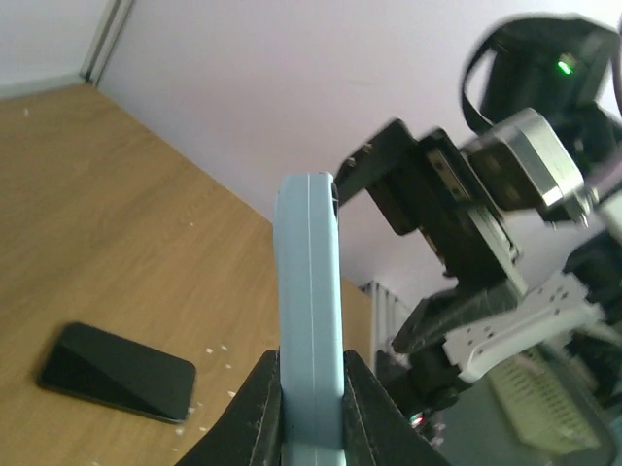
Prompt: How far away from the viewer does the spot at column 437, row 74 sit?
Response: Roughly 0.661 m

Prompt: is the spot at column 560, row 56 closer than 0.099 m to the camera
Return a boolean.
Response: False

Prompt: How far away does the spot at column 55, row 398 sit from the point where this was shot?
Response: Roughly 0.338 m

